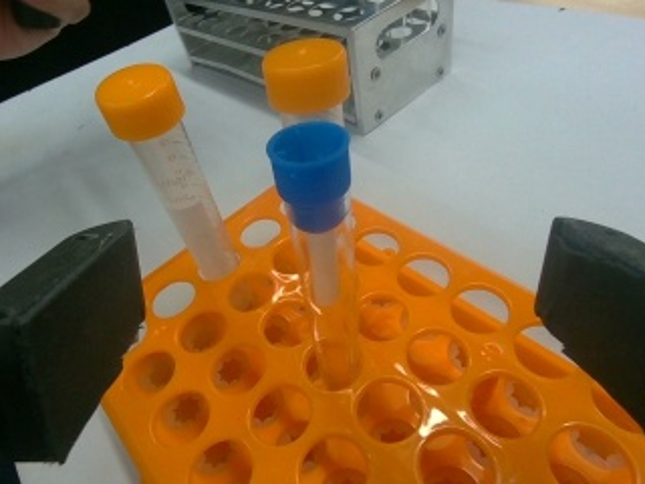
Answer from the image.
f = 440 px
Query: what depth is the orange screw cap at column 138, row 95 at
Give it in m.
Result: 0.110 meters from the camera.
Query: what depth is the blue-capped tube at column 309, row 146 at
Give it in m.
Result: 0.088 meters from the camera.
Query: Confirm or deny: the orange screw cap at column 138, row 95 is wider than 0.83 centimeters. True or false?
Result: true
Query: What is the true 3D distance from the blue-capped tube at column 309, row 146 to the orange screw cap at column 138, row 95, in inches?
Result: It comes to 2.0 inches.
